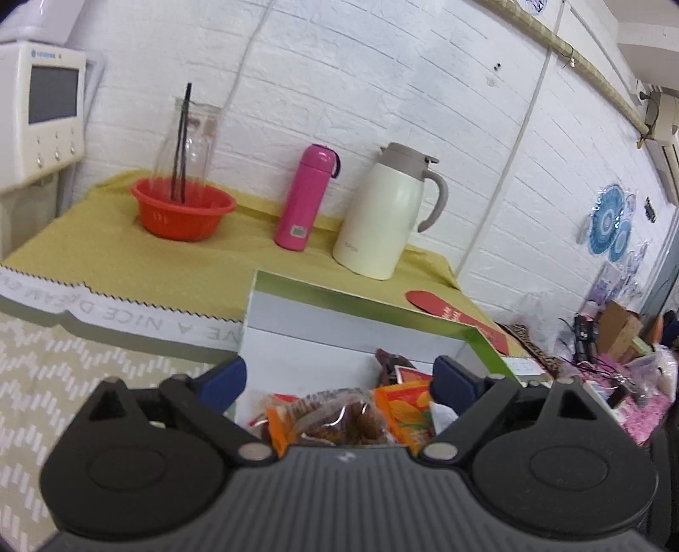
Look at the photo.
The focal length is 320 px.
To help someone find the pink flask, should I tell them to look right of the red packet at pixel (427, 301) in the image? No.
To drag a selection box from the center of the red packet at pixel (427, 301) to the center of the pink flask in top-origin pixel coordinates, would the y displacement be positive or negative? Negative.
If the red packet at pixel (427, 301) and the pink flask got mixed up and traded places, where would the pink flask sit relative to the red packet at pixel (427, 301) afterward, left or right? Right.
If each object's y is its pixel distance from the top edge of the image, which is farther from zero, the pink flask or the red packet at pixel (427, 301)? The red packet.
